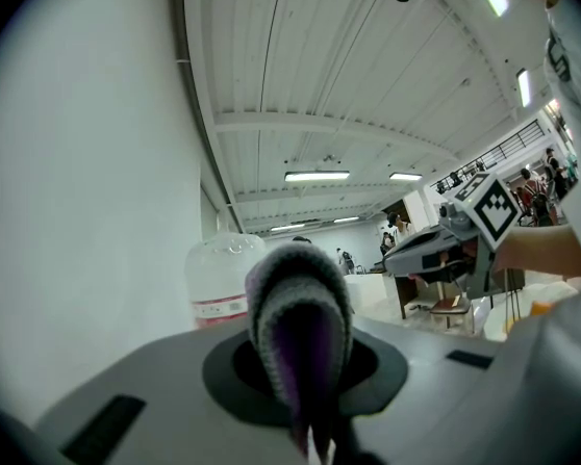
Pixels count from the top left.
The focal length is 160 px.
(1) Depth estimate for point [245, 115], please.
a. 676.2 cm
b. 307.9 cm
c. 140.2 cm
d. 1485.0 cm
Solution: c. 140.2 cm
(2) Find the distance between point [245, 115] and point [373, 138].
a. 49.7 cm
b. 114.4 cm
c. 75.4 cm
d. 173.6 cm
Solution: d. 173.6 cm
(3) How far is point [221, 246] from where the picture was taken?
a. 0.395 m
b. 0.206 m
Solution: a. 0.395 m
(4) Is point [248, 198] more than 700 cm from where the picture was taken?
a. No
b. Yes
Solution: a. No
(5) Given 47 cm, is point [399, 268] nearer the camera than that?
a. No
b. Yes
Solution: b. Yes
